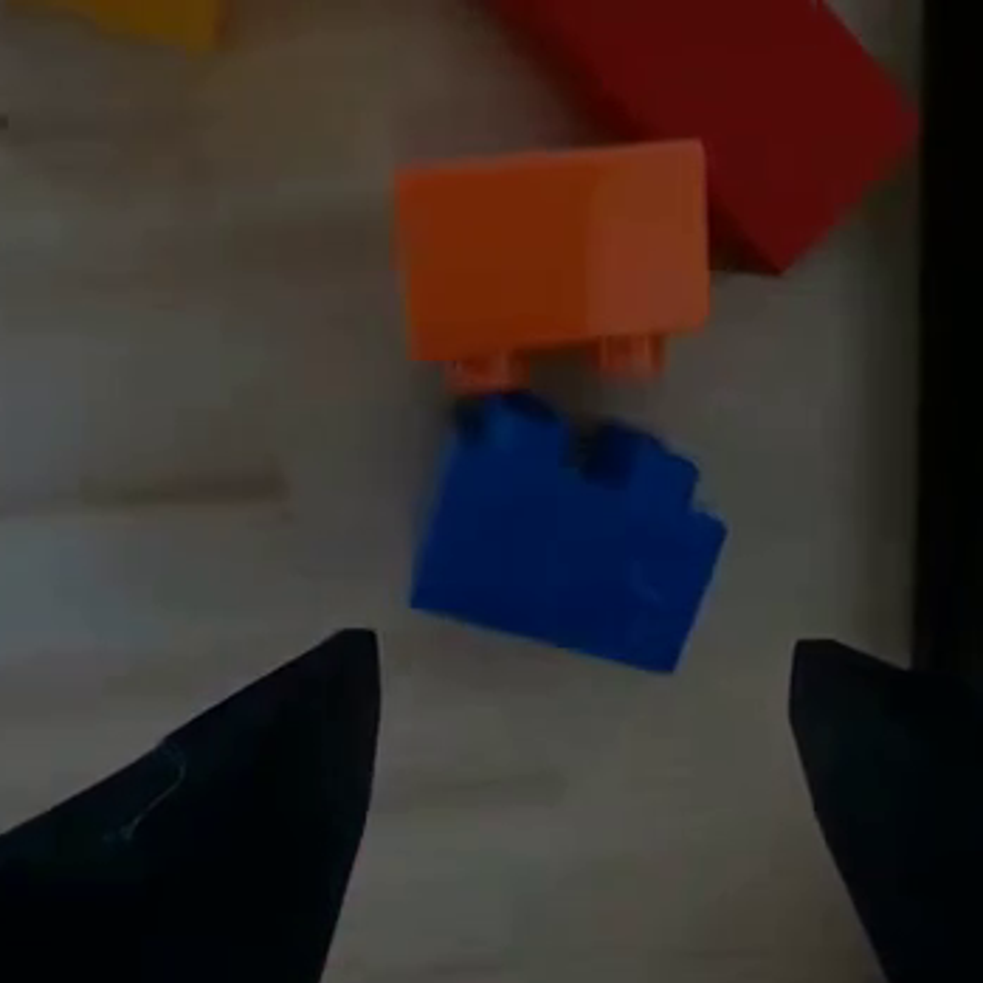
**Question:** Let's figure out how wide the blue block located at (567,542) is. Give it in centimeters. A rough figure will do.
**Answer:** 3

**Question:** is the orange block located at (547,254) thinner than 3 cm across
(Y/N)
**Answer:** Y

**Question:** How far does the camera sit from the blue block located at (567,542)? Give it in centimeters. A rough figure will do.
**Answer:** 10

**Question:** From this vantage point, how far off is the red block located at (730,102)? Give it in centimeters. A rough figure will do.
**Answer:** 11

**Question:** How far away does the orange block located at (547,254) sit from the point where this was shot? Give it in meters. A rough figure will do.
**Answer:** 0.09

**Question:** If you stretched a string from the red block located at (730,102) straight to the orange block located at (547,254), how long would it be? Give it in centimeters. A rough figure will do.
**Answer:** 3

